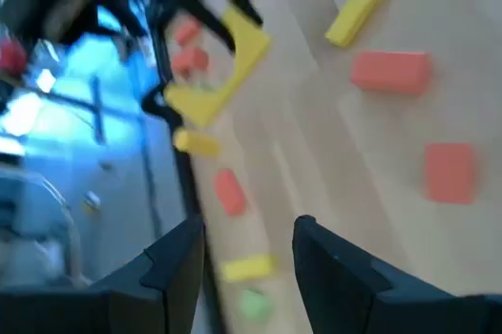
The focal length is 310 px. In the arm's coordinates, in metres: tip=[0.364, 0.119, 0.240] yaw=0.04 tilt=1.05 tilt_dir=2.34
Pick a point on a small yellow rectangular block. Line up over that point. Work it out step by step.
Small yellow rectangular block: at (254, 267)
Spot straight below the gripper: (449, 261)
Offset right in the image ≈ -0.195 m
Offset up in the image ≈ 0.005 m
Image right, in the arm's axes = (cos(yaw), sin(yaw)) = (cos(0.04), sin(0.04)) = (0.999, 0.040)
Image up, in the arm's axes = (-sin(yaw), cos(yaw)) = (-0.040, 0.999)
Move = offset right × image right + offset up × image up = -0.195 × (0.999, 0.040) + 0.005 × (-0.040, 0.999) = (-0.195, -0.003) m
Goal = tip + move = (0.364, 0.119) + (-0.195, -0.003) = (0.169, 0.116) m
Length of the move = √((-0.195)² + (-0.003)²) = 0.195 m
Already lined up (within 0.02 m)? 0.195 ≥ 0.02, so no
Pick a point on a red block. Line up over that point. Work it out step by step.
Red block: at (229, 191)
Spot straight below the gripper: (449, 261)
Offset right in the image ≈ -0.222 m
Offset up in the image ≈ 0.105 m
Image right, in the arm's axes = (cos(yaw), sin(yaw)) = (cos(0.04), sin(0.04)) = (0.999, 0.040)
Image up, in the arm's axes = (-sin(yaw), cos(yaw)) = (-0.040, 0.999)
Move = offset right × image right + offset up × image up = -0.222 × (0.999, 0.040) + 0.105 × (-0.040, 0.999) = (-0.226, 0.096) m
Goal = tip + move = (0.364, 0.119) + (-0.226, 0.096) = (0.138, 0.215) m
Length of the move = √((-0.226)² + 0.096²) = 0.246 m
Already lined up (within 0.02 m)? 0.246 ≥ 0.02, so no
